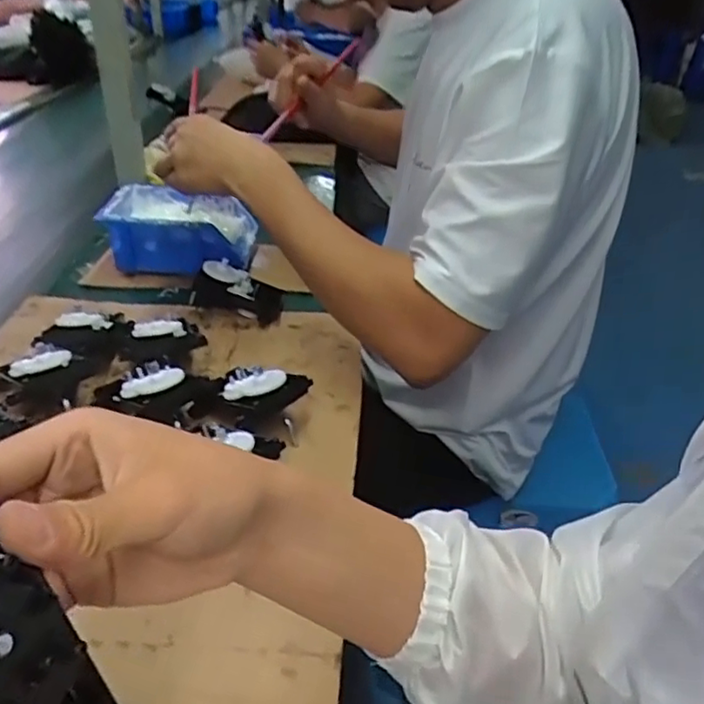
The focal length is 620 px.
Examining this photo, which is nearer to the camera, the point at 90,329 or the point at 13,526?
the point at 13,526

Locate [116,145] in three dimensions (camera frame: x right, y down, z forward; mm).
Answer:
(-395, -346, 1039)

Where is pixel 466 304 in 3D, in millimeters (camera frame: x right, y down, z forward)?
(96, -40, 516)

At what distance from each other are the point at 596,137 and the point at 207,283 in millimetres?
433

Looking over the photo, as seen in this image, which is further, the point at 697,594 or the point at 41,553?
the point at 697,594

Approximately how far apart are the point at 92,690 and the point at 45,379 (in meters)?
0.371

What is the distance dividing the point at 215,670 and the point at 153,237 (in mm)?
555

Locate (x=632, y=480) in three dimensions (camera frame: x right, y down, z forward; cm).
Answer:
(64.6, 29.7, 142.4)

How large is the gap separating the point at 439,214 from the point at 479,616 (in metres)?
0.327

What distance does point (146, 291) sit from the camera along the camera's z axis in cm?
77.2

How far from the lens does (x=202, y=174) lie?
0.639 meters

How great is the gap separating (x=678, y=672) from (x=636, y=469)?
1.297m

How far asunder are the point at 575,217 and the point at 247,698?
0.504 meters

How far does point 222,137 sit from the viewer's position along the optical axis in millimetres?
619

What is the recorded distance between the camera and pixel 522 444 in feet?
2.555

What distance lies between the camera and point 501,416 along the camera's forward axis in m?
0.741

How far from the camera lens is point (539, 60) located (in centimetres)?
52.2

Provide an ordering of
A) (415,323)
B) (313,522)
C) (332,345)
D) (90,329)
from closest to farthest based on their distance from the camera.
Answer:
(313,522), (415,323), (90,329), (332,345)

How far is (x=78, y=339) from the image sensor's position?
24.08 inches

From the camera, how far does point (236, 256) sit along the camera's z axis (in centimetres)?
77.7

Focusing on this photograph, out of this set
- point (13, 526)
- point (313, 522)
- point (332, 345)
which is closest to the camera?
point (13, 526)

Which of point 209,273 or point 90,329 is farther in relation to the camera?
point 209,273

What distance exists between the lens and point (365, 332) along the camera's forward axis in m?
0.553
